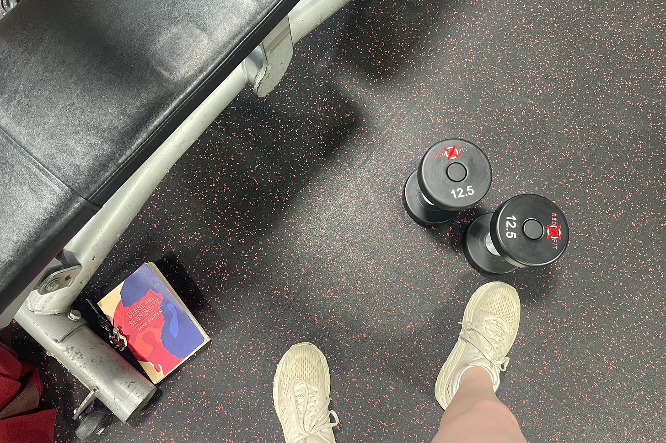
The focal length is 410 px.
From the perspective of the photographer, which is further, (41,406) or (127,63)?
(41,406)

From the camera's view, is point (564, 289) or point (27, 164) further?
point (564, 289)

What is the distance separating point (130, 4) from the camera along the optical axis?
49 centimetres

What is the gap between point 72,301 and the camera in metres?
0.75

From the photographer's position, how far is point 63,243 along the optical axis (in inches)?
19.2

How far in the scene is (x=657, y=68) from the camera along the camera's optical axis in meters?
1.06

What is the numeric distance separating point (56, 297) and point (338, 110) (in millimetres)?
715

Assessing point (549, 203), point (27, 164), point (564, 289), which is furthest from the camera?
point (564, 289)

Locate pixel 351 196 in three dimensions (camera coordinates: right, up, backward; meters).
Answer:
(0.05, 0.06, -0.99)

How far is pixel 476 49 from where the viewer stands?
105 cm

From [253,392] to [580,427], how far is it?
0.75 metres

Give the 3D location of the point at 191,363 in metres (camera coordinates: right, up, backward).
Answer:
(-0.33, -0.33, -0.94)

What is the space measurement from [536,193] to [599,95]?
32 centimetres

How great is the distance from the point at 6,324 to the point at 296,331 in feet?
1.85

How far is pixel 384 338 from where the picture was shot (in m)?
0.96

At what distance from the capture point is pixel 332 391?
94 cm

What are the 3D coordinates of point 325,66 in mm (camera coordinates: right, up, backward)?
(-18, 394, -1034)

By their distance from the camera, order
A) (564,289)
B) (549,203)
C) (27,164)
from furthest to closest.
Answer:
(564,289)
(549,203)
(27,164)

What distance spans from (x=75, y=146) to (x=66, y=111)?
4 centimetres

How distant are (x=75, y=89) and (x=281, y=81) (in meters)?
0.61

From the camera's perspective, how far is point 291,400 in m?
0.90

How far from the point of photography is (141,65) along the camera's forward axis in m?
0.48

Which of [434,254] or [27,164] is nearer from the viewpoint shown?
[27,164]
